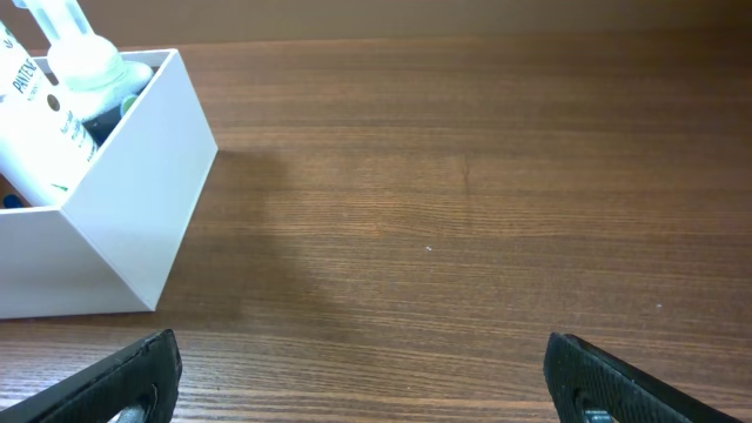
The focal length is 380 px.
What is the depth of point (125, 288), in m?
0.232
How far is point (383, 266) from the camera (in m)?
0.279
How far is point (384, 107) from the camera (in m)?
0.429
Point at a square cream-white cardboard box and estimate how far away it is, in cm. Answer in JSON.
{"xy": [89, 247], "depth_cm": 20.2}
